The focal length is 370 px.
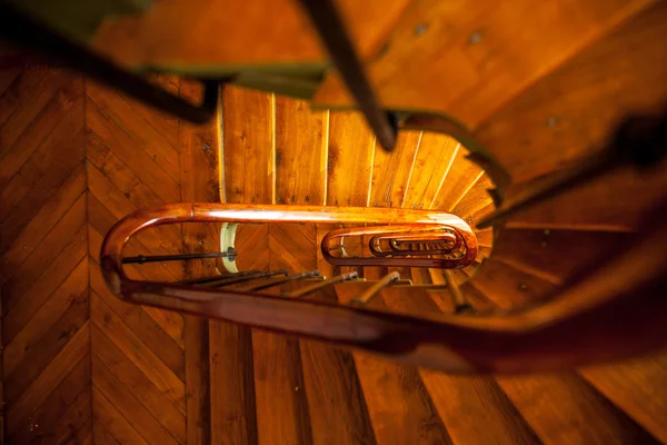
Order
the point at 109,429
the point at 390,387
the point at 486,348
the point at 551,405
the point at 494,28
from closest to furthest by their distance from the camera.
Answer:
the point at 486,348 → the point at 494,28 → the point at 551,405 → the point at 390,387 → the point at 109,429

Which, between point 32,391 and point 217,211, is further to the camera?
point 32,391

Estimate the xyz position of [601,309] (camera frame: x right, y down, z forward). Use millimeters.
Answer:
(357, 116, 486)

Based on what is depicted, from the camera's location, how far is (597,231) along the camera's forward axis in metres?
1.01

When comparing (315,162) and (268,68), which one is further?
(315,162)

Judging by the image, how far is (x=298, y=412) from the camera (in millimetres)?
1509

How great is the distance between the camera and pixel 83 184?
87.0 inches

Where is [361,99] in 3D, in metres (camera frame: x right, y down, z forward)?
(0.05, -0.23, 0.68)

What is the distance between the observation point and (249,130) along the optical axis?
226 centimetres

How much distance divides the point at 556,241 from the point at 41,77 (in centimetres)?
278

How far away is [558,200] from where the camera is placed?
107cm

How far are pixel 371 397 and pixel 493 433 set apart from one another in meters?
0.41

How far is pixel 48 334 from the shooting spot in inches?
86.2

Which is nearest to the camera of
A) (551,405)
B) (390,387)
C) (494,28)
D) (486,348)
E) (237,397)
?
(486,348)

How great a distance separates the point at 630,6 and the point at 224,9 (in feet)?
2.77

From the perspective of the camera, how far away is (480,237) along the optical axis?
13.5 feet

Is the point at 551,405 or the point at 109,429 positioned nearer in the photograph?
the point at 551,405

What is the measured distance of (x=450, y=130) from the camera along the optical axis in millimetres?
1103

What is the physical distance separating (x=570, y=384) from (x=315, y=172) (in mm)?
1894

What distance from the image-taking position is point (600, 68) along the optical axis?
2.78 feet

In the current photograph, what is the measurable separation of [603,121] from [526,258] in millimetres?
488

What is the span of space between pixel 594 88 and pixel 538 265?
21.9 inches

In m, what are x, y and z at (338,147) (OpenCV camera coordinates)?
(0.03, -0.52, 2.53)
